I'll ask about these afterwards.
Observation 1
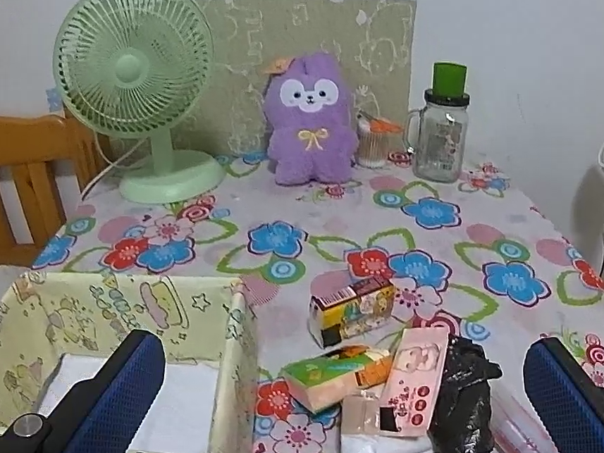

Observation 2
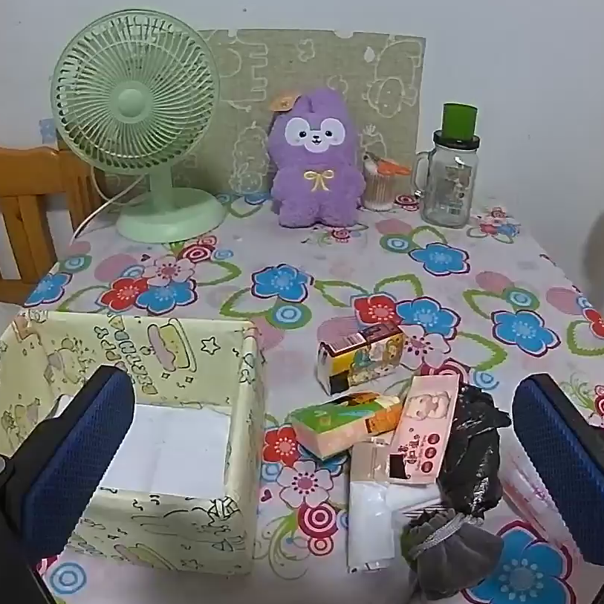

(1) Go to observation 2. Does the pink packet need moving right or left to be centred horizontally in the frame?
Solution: Left
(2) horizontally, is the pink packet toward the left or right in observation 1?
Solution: Right
